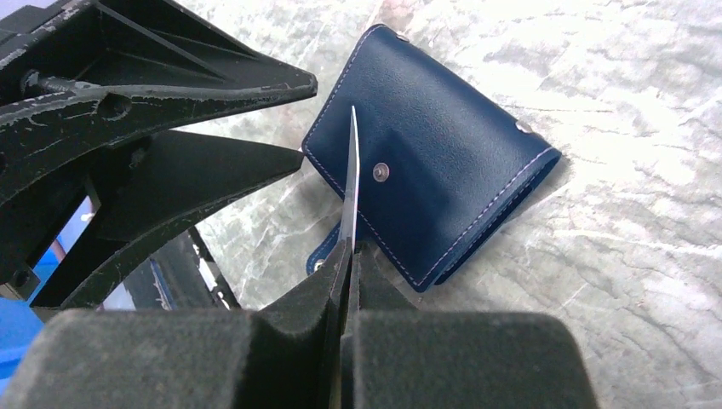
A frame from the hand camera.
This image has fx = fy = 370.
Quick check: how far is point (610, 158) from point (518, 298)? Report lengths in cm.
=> 6.0 centimetres.
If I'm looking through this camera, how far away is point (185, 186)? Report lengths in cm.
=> 16.7 centimetres.
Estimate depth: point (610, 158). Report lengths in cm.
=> 12.7 centimetres.
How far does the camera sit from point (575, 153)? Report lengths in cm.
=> 13.3 centimetres.
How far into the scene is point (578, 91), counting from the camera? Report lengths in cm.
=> 13.4 centimetres.
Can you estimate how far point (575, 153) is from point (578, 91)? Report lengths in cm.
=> 2.3 centimetres.
